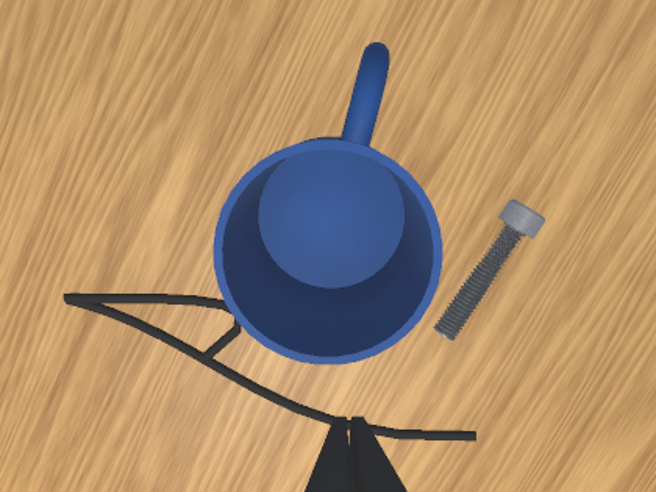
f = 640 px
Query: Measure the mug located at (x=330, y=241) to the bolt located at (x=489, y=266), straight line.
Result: 7.5 centimeters.
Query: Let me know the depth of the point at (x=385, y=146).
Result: 30.2 centimeters.
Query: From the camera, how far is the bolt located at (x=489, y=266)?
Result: 29.8 centimeters.
